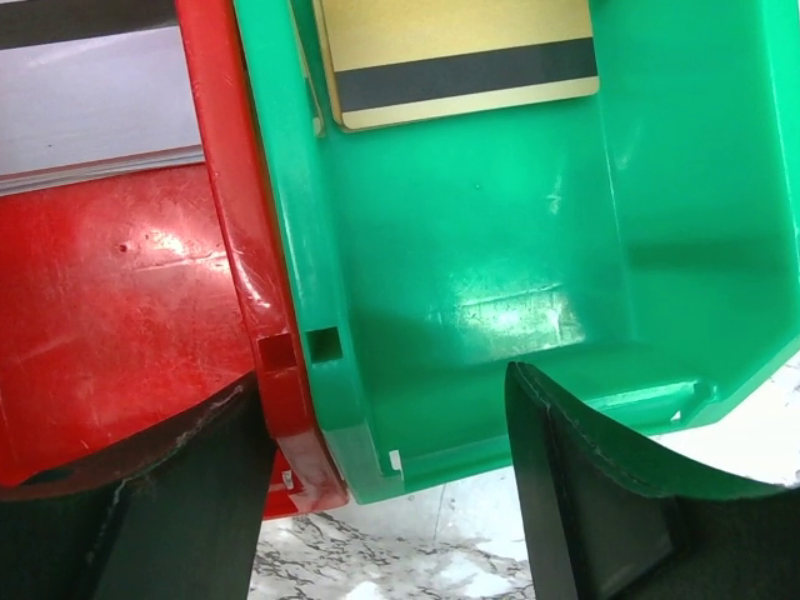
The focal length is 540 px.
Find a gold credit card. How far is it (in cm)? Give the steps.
Position in the image: (428, 59)
Opposite edges: (325, 66), (591, 35)
Size in pixels = √((591 - 325)² + (66 - 35)²) = 268 px
Actual size ≈ 8.7 cm
Depth = focal length × actual size / size in pixels = 540 × 8.7 / 268 = 17.5 cm
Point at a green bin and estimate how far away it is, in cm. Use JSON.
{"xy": [583, 236], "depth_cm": 19.2}
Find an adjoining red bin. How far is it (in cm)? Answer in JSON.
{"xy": [310, 490], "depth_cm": 14.2}
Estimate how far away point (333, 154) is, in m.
0.180
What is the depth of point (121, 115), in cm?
16.1
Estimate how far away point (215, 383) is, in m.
0.184
